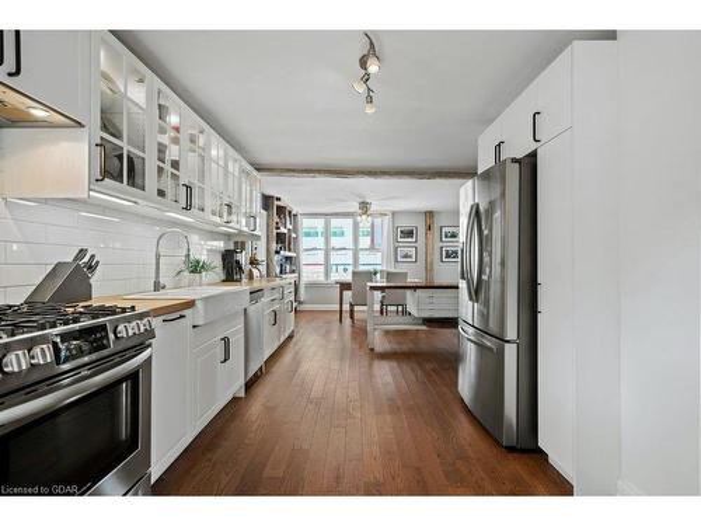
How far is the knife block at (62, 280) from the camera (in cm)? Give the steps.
Edge pixels: (25, 298), (91, 298)
Actual size ≈ 30.9 cm
Apparent size = 91 - 25 = 66 px
Focal length ≈ 390 px
Distance = focal length × actual size / apparent size = 390 × 30.9 / 66 = 182.6 cm
